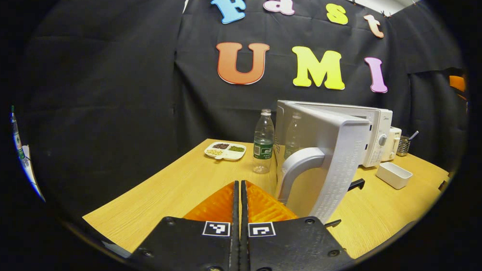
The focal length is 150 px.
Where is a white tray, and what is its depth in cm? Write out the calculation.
Position in the image: (228, 154)
Edge pixels: (205, 149), (245, 152)
Span in the image = √((245 − 205)² + (152 − 149)²) = 40 px
Physical span ≈ 15.8 cm
Distance = focal length × physical span ÷ span in the image = 150 × 15.8 ÷ 40 = 59.2 cm
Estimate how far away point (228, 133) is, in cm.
85.3
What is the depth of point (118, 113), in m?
0.506
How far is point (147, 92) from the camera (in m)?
0.638
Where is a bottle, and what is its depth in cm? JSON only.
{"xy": [264, 128], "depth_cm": 44.1}
